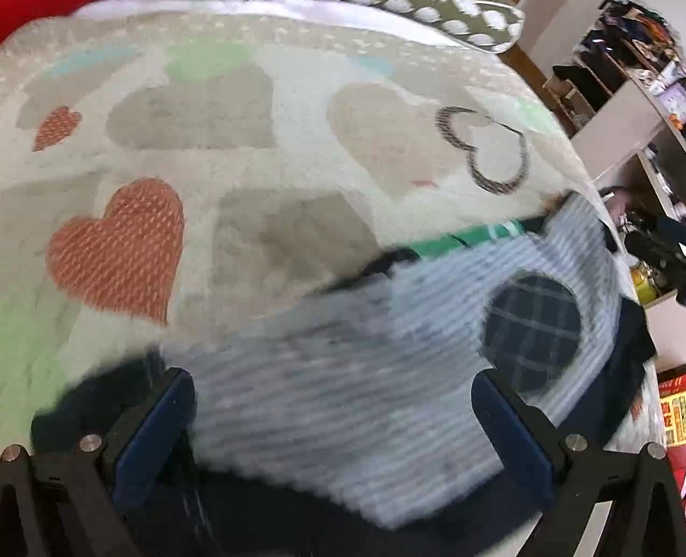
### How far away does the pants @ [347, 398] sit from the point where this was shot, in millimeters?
About 147 mm.

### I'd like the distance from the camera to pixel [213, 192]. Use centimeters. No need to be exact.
About 18 cm.

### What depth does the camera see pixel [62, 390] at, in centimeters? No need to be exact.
About 12 cm.

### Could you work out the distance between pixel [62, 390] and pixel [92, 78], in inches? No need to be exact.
About 10 in.

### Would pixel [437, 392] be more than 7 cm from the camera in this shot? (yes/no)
Yes.

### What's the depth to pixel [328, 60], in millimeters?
About 268 mm.

